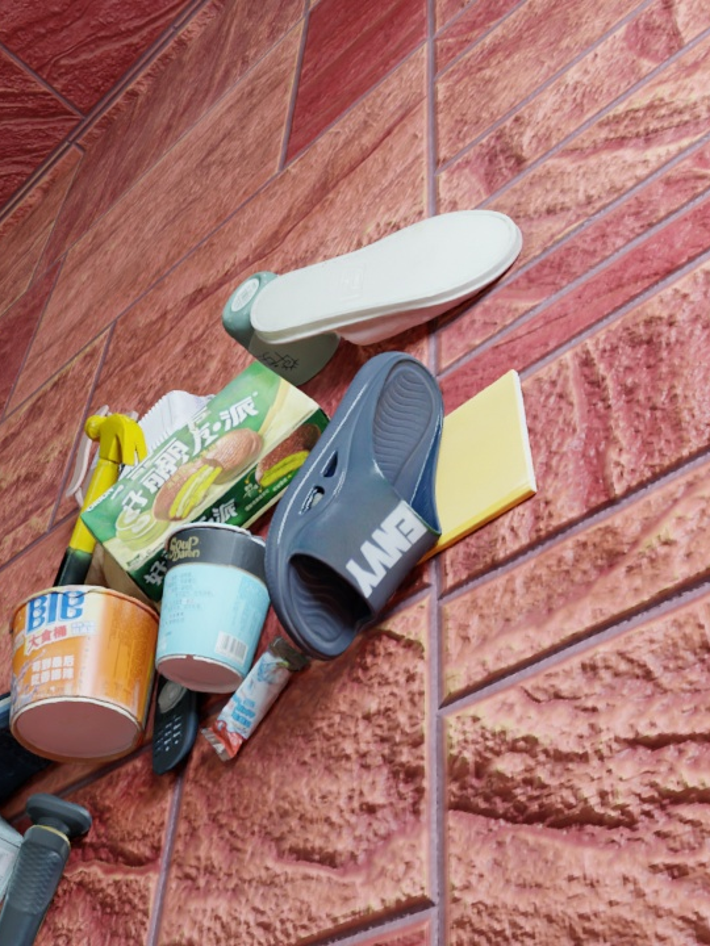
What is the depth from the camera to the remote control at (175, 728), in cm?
105.7
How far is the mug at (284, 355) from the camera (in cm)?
127.1
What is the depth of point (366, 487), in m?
0.87
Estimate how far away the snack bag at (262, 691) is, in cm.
97.7
